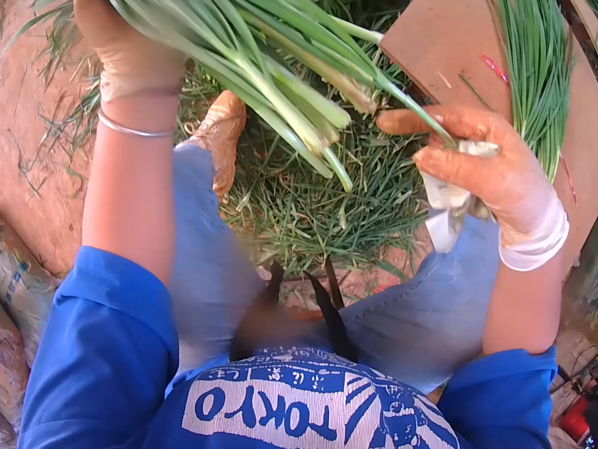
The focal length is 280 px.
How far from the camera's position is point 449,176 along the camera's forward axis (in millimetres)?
147

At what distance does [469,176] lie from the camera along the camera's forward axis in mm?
139

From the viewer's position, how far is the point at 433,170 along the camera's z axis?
0.491ft

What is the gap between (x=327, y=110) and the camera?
0.473ft

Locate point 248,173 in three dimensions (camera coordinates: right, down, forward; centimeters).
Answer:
(-13.0, -13.2, 71.5)

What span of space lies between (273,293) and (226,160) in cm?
36.7

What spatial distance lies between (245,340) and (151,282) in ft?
0.55

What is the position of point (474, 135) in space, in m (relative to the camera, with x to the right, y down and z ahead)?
(0.112, -0.055, 0.148)

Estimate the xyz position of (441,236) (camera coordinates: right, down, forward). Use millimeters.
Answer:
(99, 9, 179)

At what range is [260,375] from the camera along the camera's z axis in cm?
20.0

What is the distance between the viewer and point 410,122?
0.555 ft

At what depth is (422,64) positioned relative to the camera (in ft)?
0.92

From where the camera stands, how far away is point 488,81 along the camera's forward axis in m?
0.29

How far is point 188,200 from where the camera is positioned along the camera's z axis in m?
0.29
